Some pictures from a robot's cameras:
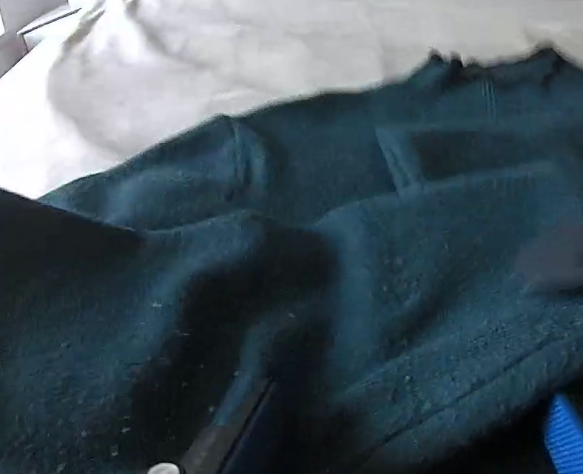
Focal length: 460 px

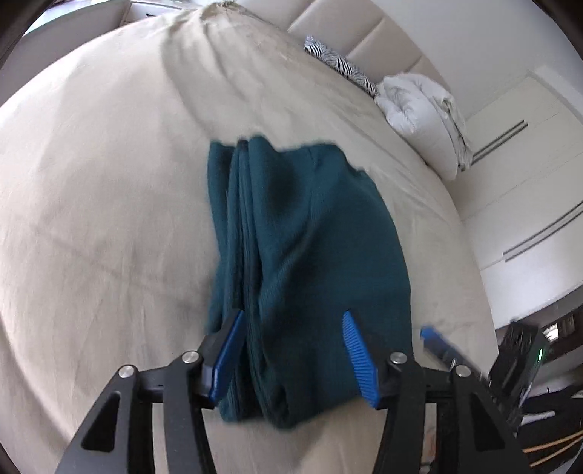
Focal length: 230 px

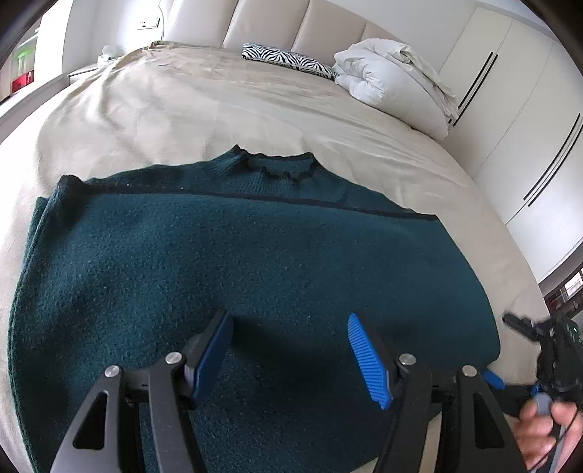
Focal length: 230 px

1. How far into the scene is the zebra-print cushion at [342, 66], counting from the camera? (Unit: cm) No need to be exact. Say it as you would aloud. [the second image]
one hundred seven centimetres
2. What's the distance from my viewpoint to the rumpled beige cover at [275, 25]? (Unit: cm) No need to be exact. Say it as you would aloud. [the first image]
forty-one centimetres
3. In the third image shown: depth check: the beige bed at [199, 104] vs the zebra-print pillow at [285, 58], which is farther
the zebra-print pillow
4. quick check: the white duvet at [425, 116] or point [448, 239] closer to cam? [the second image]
point [448, 239]
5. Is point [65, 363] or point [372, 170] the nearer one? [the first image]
point [65, 363]
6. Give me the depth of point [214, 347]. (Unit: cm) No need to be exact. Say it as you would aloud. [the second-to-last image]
seven centimetres
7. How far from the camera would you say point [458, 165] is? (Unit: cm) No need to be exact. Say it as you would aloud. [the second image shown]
one hundred fourteen centimetres
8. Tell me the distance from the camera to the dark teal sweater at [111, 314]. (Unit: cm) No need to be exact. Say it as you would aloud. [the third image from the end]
sixteen centimetres
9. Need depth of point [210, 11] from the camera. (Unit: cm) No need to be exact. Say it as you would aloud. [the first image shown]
fifty centimetres
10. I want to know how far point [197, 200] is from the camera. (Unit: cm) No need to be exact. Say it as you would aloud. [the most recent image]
sixteen centimetres
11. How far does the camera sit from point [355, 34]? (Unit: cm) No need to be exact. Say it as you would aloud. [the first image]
thirty-six centimetres
